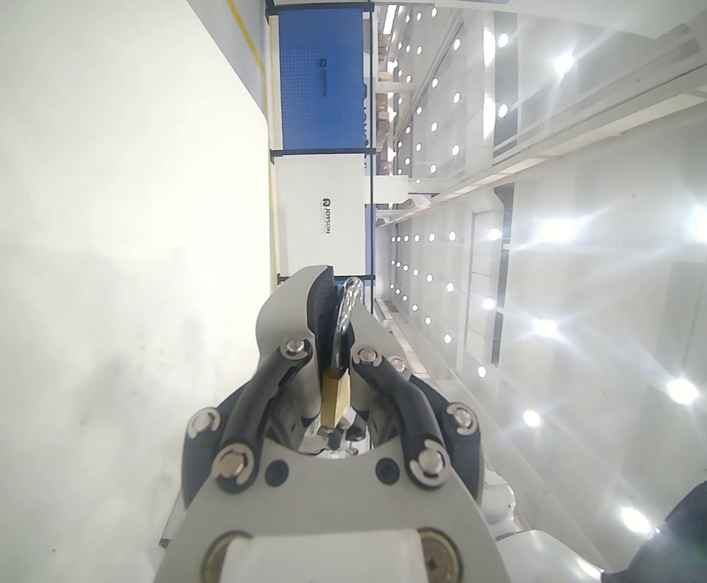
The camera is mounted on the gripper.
How far from the camera would you say point column 552, row 564 is? Reply in plain English. From the lens, point column 552, row 564 is about 0.3 meters away.
Guess how far the blue panel at column 322, row 77 is from the lens. Reply in plain English. The range from the camera to the blue panel at column 322, row 77 is 2.7 meters.
How far is the white panel at column 325, row 214 to the blue panel at column 322, row 77? Reply in plain English. Taking depth into account, the white panel at column 325, row 214 and the blue panel at column 322, row 77 are 1.4 meters apart.
